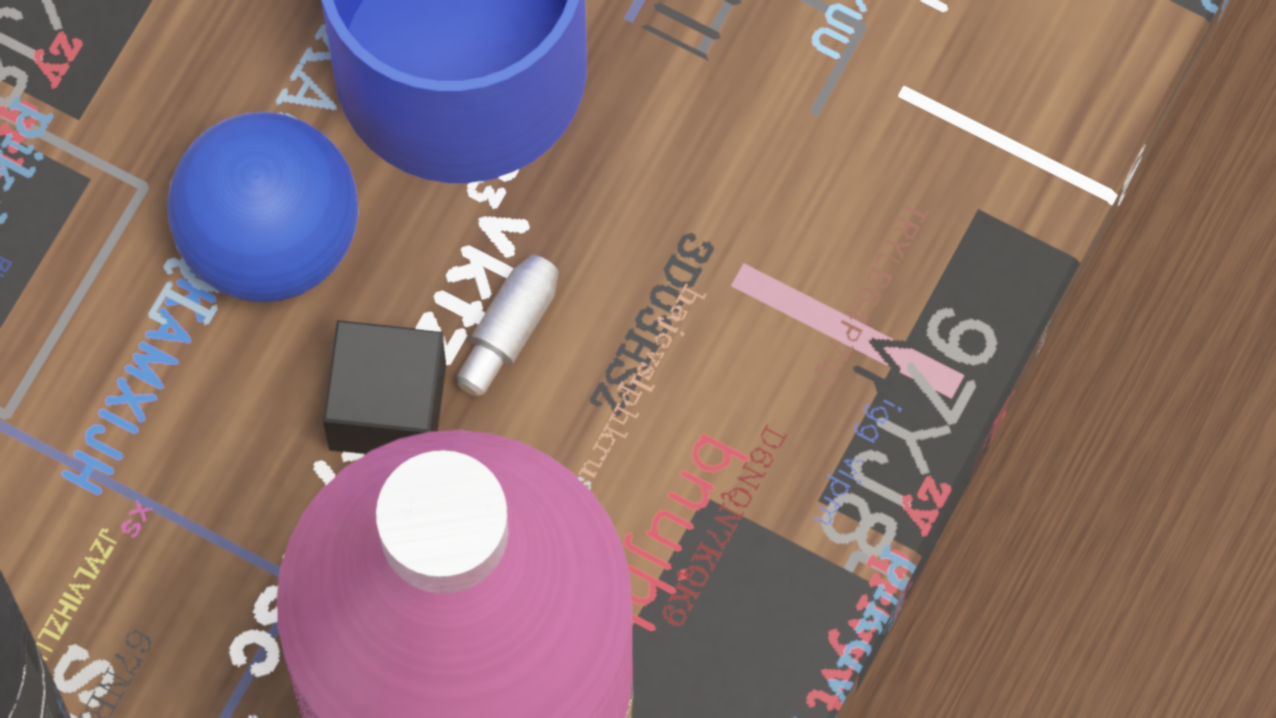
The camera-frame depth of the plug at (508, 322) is 1.45 m.
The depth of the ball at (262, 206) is 1.42 m.
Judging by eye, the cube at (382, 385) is 1.43 m from the camera.
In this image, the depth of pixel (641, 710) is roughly 1.43 m.
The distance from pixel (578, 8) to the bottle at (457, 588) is 0.33 m.
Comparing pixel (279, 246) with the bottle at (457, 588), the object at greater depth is pixel (279, 246).
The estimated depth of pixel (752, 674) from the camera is 1.44 m.
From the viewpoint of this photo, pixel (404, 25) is 1.49 m away.
